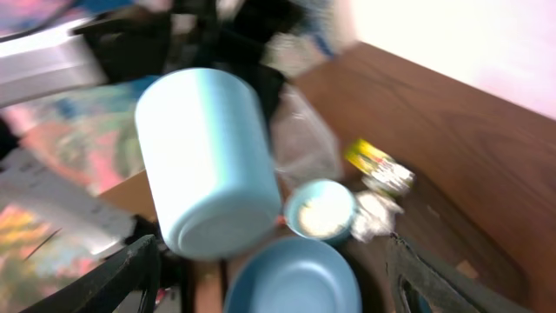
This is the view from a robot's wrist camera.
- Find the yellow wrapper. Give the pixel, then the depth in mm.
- x=380, y=166, 535 mm
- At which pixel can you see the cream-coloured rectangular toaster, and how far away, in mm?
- Cream-coloured rectangular toaster not found
